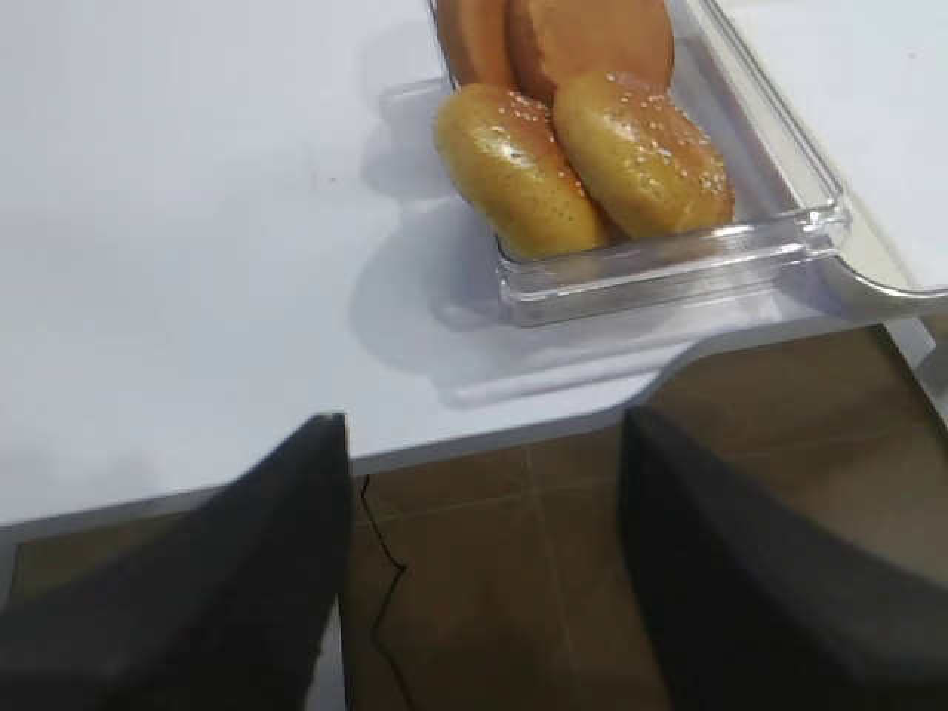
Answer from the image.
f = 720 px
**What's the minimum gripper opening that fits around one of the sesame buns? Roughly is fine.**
0.08 m

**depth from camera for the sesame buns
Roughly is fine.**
0.27 m

